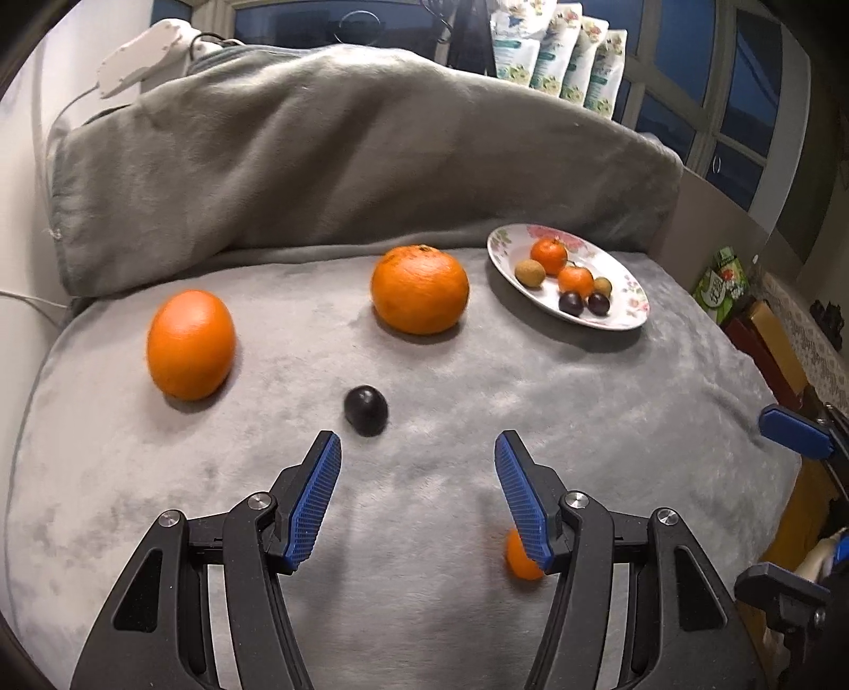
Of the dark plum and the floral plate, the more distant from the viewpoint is the floral plate.
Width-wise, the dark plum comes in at 2.5 centimeters.
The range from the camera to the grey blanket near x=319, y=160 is 24.0 centimeters.
